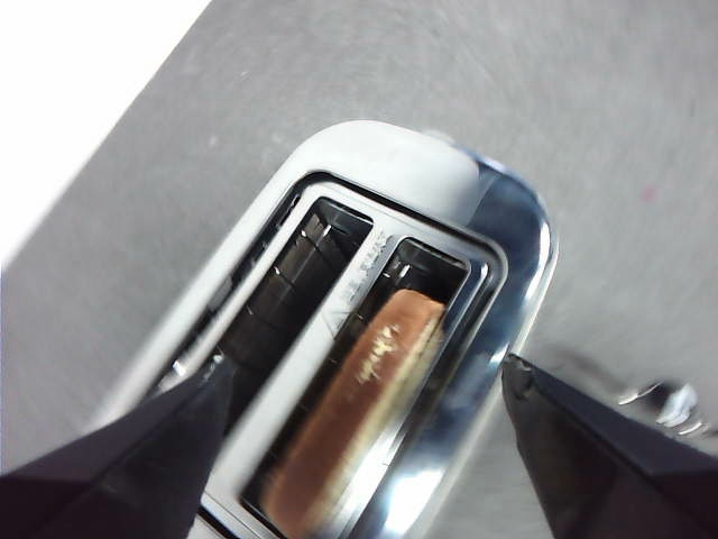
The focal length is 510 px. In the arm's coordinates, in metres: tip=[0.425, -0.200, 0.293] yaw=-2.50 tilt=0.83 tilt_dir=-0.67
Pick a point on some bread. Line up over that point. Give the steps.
Bread: at (365, 403)
Where the gripper would land: (425, 424)
Error right in the image ≈ -0.013 m
Error up in the image ≈ 0.001 m
Image right, in the arm's axes = (cos(yaw), sin(yaw)) = (cos(-2.50), sin(-2.50)) = (-0.801, -0.598)
Image up, in the arm's axes = (-sin(yaw), cos(yaw)) = (0.598, -0.801)
Move = error right × image right + error up × image up = -0.013 × (-0.801, -0.598) + 0.001 × (0.598, -0.801) = (0.011, 0.007) m
New position = tip + move = (0.425, -0.200) + (0.011, 0.007) = (0.436, -0.193) m
Distance to move = √(0.011² + 0.007²) = 0.013 m
Lined up before the move (within 0.02 m)? 0.013 < 0.02, so yes
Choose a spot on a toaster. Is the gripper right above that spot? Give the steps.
Toaster: at (394, 168)
Where the gripper would land: (425, 424)
Error right in the image ≈ -0.009 m
Error up in the image ≈ 0.129 m
Image right, in the arm's axes = (cos(yaw), sin(yaw)) = (cos(-2.50), sin(-2.50)) = (-0.801, -0.598)
Image up, in the arm's axes = (-sin(yaw), cos(yaw)) = (0.598, -0.801)
Move = error right × image right + error up × image up = -0.009 × (-0.801, -0.598) + 0.129 × (0.598, -0.801) = (0.084, -0.098) m
New position = tip + move = (0.425, -0.200) + (0.084, -0.098) = (0.509, -0.298) m
Distance to move = √(0.084² + (-0.098)²) = 0.129 m
Lined up (within 0.02 m)? 0.129 ≥ 0.02, so no
